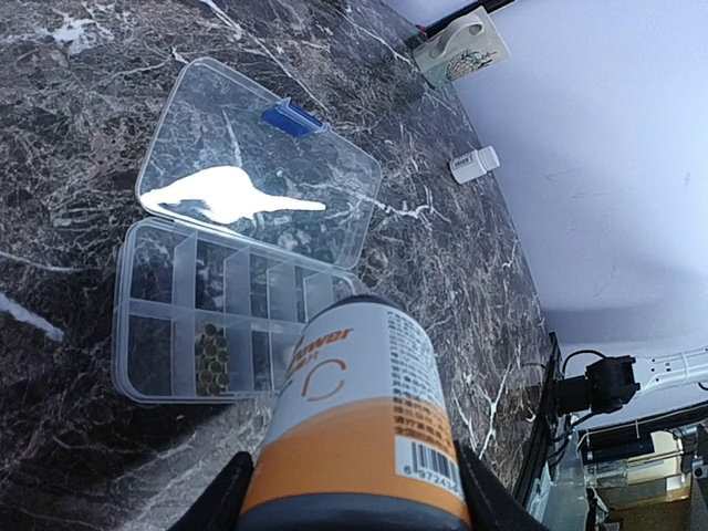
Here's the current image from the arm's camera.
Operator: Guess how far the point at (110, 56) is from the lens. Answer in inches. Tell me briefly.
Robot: 5.5 in or so.
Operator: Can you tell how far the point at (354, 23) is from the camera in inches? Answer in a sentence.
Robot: Its depth is about 15.4 in.
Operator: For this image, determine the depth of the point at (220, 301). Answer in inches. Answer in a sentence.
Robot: The depth is 6.2 in.
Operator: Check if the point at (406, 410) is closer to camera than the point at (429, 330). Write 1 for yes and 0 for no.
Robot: 1
